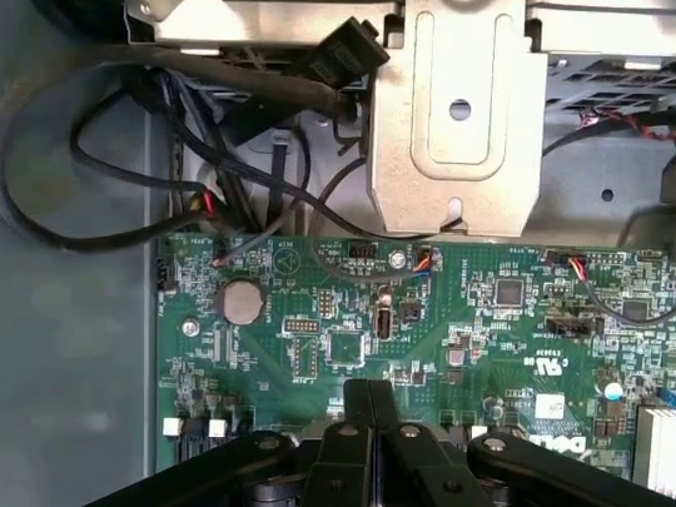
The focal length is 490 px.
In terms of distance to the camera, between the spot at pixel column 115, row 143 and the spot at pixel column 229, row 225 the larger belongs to the spot at pixel column 229, row 225.
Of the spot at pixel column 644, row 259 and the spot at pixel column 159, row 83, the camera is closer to the spot at pixel column 159, row 83.
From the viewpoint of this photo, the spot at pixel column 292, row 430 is 0.24 m away.
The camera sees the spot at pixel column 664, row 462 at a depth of 0.22 m.
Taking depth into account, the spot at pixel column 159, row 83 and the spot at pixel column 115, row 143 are 0.03 m apart.
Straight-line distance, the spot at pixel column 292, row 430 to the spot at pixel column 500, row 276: 0.12 m.
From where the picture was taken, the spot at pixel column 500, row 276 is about 0.23 m away.
